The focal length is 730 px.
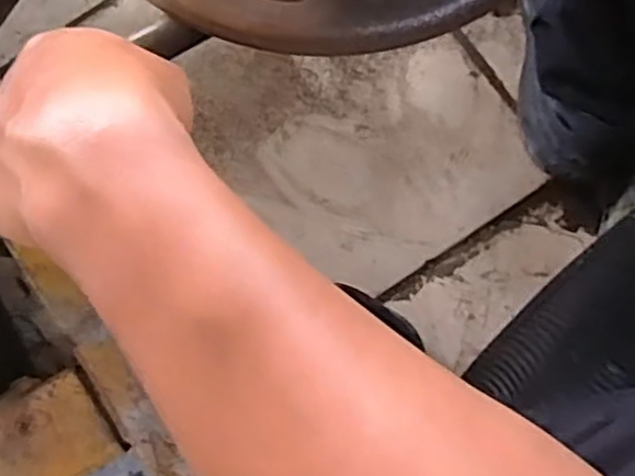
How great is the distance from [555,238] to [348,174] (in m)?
0.20

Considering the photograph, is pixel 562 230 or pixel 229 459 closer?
pixel 229 459

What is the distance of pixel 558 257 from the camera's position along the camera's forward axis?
2.321ft

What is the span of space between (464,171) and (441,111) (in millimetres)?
64

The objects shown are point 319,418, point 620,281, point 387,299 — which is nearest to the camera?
point 319,418

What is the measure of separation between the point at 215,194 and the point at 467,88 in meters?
0.57

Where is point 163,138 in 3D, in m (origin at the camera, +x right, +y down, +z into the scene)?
(-0.044, -0.028, 0.202)

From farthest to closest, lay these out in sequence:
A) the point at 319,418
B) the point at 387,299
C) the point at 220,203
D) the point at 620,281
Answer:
the point at 387,299 > the point at 620,281 > the point at 220,203 > the point at 319,418

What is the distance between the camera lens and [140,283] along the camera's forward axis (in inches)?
7.46

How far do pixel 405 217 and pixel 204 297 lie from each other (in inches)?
21.19

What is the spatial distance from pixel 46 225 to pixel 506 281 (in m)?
0.56

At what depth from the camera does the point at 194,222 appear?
0.638 ft

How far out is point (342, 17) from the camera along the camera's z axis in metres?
0.35

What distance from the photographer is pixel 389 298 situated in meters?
0.70

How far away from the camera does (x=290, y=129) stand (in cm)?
71.2

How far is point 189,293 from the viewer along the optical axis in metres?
0.18

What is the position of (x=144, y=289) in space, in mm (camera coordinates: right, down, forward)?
(-46, 13, 189)

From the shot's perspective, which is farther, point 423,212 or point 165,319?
point 423,212

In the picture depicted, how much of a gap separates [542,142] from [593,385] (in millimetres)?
268

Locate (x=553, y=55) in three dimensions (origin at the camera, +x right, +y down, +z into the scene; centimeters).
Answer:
(19.1, -15.1, 61.9)

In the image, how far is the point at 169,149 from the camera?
0.20 meters

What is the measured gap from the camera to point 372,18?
35.4 centimetres

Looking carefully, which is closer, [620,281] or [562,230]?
[620,281]
